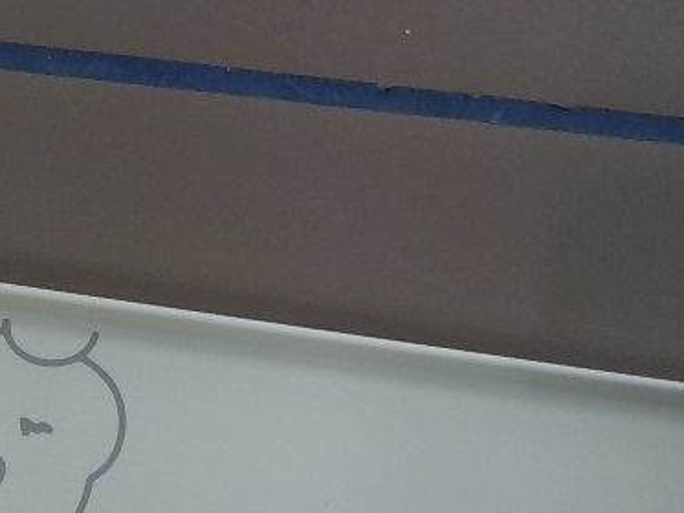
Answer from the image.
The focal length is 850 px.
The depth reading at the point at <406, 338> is 29.2 cm.
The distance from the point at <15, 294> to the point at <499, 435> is 16.5 cm.
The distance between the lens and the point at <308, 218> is 29.3 cm.
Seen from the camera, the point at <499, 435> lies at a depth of 28.9 cm.
